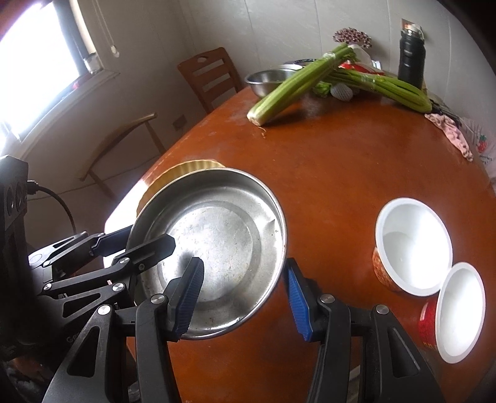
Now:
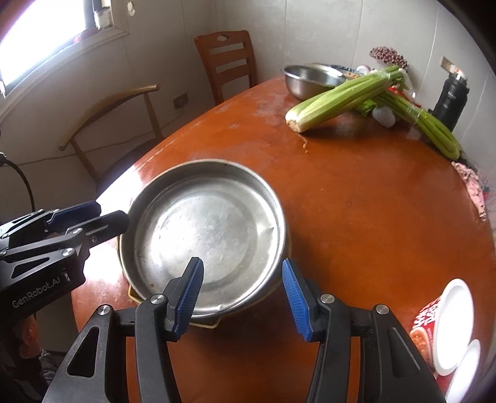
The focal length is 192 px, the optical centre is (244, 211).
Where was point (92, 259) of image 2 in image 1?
hidden
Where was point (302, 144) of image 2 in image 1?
[266, 134]
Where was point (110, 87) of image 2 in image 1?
[114, 122]
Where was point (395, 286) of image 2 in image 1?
[347, 219]
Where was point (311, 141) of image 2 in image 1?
[270, 129]
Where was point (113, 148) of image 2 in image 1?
[127, 174]
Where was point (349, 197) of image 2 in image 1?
[298, 161]
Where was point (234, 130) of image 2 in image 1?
[212, 136]
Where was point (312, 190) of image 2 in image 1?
[266, 163]
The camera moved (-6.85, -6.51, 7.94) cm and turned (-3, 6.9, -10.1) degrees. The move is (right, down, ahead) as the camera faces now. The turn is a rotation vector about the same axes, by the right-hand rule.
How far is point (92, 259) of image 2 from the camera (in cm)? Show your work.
Same point in image 1: hidden, so can't triangulate
Depth ≈ 17.5 cm
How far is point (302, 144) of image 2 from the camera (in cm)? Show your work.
Same point in image 1: (266, 134)
Lens distortion: too large to triangulate
Depth ≈ 27.8 cm
